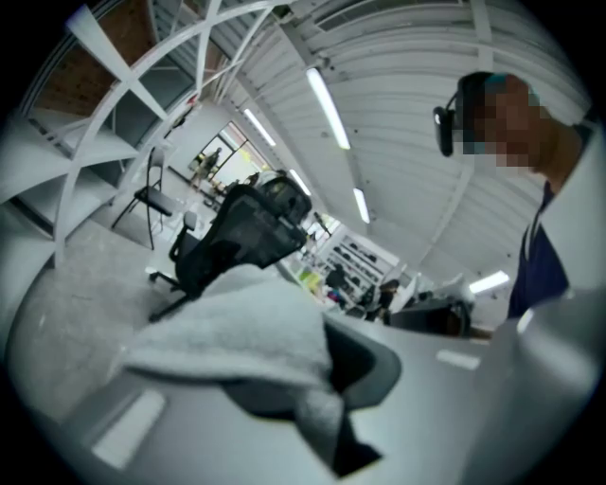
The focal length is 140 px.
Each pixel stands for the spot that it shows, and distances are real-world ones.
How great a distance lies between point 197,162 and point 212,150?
66.0 centimetres

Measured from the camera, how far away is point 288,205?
671 millimetres

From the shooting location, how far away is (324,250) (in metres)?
4.601

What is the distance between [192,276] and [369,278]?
402.0cm

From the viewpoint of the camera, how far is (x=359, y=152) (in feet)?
7.204

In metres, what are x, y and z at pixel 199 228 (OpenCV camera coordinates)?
(-1.805, -0.239, 2.104)

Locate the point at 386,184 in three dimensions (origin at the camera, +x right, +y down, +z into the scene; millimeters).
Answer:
(1538, -1105, 2366)

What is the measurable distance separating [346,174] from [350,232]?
206.0cm

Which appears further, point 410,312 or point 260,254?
point 260,254

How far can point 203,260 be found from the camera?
647 millimetres

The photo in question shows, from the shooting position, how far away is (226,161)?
4.128 meters

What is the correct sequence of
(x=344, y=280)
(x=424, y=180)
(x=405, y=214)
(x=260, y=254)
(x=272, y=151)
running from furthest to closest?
(x=272, y=151)
(x=344, y=280)
(x=405, y=214)
(x=424, y=180)
(x=260, y=254)

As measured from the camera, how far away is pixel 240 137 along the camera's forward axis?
158.51 inches

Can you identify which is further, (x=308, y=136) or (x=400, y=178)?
(x=308, y=136)

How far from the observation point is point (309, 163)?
374.7cm

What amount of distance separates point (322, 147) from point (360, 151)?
0.962 meters

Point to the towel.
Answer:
(237, 322)

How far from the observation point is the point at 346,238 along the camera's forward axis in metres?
4.555
